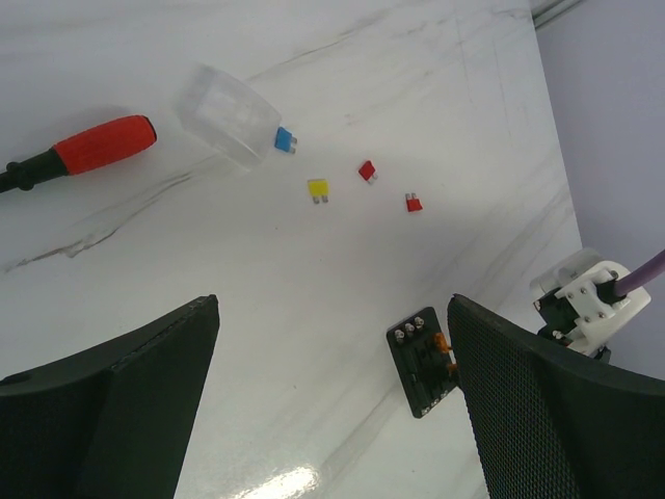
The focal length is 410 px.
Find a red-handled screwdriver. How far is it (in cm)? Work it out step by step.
Location: (118, 139)
Opposite edges: (69, 138), (82, 173)
Size in pixels = √((82 - 69)² + (173 - 138)²) = 37 px
Real size ≈ 2.0 cm
Distance = focal length · real size / size in pixels = 410 · 2.0 / 37 = 22.2 cm
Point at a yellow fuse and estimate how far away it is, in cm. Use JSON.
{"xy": [317, 186], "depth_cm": 35.4}
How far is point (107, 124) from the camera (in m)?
0.24
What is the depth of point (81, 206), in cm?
24.1
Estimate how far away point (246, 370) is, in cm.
28.6
